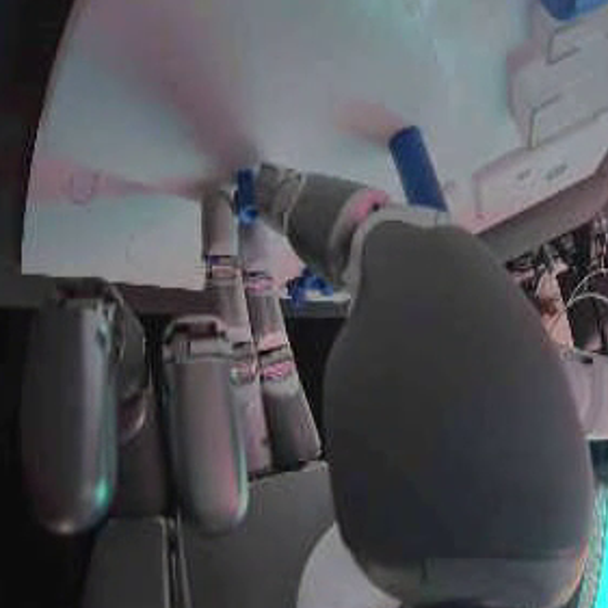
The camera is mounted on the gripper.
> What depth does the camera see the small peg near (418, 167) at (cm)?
11.3
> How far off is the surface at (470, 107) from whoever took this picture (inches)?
4.7
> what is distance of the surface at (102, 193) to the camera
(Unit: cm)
11.5
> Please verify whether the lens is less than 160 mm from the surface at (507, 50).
Yes
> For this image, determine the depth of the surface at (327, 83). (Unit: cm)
9.4
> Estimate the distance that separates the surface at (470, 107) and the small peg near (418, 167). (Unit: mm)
49
